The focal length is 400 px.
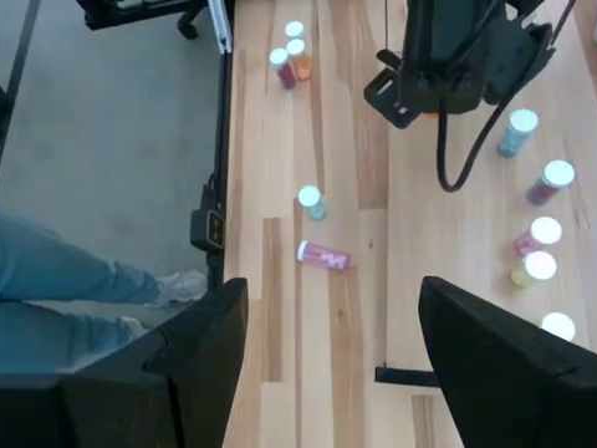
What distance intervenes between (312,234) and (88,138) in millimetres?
1554

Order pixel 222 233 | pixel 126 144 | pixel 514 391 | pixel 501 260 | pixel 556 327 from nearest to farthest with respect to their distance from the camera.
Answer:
1. pixel 514 391
2. pixel 556 327
3. pixel 501 260
4. pixel 222 233
5. pixel 126 144

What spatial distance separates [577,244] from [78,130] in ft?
6.148

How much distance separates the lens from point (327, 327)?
1.630ft

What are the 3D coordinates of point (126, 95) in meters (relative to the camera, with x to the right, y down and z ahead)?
(-0.753, -0.563, 1.758)

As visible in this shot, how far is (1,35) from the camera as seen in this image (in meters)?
2.064

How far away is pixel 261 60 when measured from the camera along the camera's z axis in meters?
0.645

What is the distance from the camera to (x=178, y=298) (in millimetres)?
1328

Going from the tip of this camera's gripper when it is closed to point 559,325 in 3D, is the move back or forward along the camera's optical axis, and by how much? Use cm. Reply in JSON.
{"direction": "forward", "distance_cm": 24.0}

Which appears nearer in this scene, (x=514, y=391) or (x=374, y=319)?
(x=514, y=391)

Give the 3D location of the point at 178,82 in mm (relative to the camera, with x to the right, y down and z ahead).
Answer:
(-511, -602, 1717)

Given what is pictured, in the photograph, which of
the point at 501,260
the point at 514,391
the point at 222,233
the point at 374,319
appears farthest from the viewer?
the point at 222,233

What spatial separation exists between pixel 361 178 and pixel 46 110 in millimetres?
1843

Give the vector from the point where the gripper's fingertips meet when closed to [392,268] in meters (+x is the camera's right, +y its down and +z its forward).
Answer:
(0.096, 0.031, 0.349)

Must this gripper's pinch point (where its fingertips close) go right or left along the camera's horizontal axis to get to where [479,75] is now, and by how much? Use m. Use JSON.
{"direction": "right", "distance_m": 0.108}

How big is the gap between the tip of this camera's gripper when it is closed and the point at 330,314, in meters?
0.404

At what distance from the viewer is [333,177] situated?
1.824 ft

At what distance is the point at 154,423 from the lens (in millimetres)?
51

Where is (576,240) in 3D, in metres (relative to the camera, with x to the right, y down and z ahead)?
(0.322, 0.019, 0.464)

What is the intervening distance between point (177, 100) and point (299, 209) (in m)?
1.342

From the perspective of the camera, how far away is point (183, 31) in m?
1.749

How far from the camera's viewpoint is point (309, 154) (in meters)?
0.575

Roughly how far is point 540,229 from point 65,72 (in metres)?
2.125

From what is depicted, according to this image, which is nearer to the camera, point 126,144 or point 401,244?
point 401,244

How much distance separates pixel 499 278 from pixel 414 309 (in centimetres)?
9.5

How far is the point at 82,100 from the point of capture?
1806 mm
